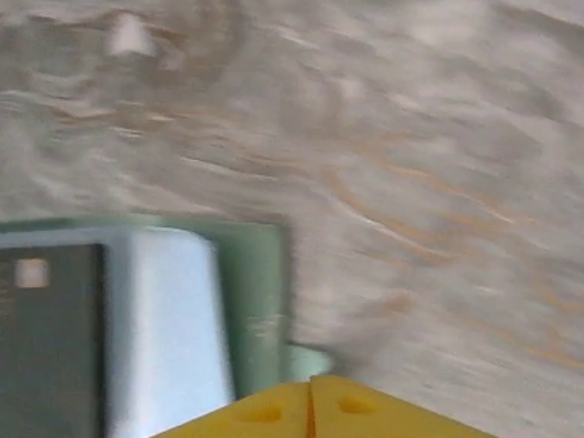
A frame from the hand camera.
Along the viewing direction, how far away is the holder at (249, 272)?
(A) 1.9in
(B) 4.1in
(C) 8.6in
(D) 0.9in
C
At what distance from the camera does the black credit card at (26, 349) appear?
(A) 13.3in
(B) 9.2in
B
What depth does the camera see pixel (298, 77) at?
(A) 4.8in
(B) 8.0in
B
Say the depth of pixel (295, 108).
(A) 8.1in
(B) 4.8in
A
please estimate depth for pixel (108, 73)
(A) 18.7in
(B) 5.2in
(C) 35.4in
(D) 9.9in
D
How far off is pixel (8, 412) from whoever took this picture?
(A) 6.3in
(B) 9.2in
B
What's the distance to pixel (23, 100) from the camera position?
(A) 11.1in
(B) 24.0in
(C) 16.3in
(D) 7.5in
A
